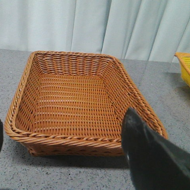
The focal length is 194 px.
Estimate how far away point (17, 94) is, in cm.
34.1
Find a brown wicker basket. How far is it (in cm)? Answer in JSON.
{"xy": [76, 107], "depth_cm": 41.8}
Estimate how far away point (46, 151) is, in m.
0.298
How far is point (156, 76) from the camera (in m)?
0.626
